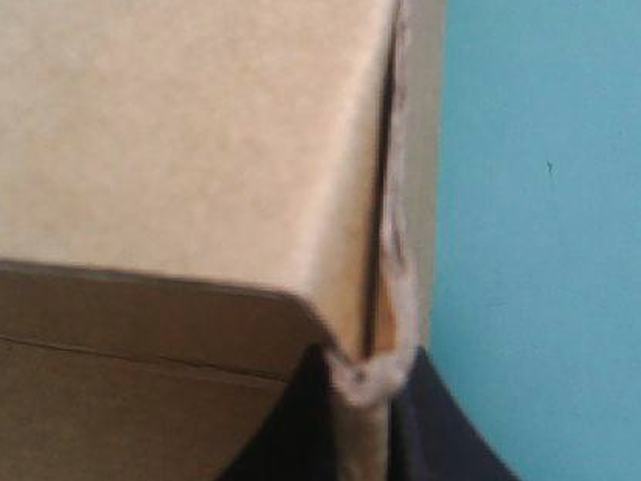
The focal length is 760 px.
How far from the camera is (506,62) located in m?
0.356

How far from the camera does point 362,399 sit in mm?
88

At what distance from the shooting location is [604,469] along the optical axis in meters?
0.296

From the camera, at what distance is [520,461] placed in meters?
0.302

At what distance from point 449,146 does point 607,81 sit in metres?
0.078

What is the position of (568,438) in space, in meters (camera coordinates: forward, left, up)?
(0.302, -0.097, -0.077)

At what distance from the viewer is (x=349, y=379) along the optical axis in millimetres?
89

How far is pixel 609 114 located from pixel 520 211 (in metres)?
0.062

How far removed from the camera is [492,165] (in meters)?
0.342

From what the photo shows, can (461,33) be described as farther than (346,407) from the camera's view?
Yes

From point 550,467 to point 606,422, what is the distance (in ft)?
0.093

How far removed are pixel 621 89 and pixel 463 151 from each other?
77 millimetres

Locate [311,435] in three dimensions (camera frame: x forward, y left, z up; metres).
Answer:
(0.091, 0.001, -0.023)

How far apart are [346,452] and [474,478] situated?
0.054 ft

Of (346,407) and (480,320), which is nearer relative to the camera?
(346,407)

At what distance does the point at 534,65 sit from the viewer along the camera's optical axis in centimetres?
35.3

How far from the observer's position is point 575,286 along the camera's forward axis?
0.319 m

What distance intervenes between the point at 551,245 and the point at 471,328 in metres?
0.050

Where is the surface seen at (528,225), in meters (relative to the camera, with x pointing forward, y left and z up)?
(0.330, -0.091, 0.006)

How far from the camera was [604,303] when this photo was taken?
1.032 feet

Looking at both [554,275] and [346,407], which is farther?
[554,275]
